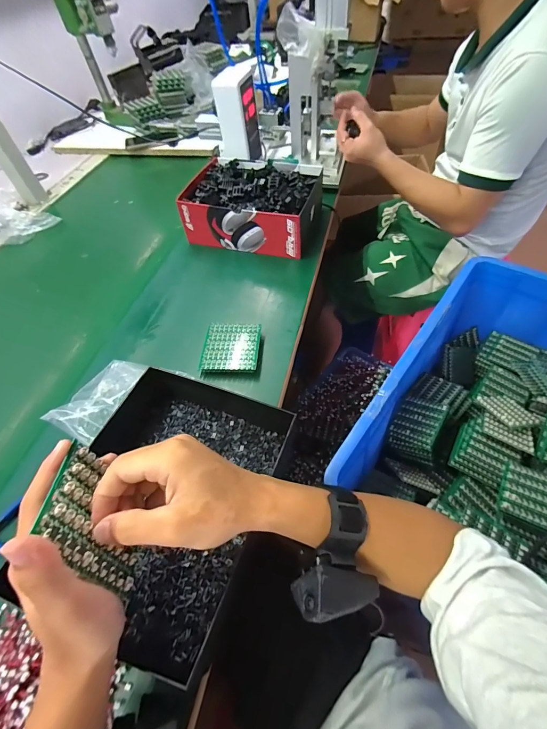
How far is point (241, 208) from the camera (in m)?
0.639
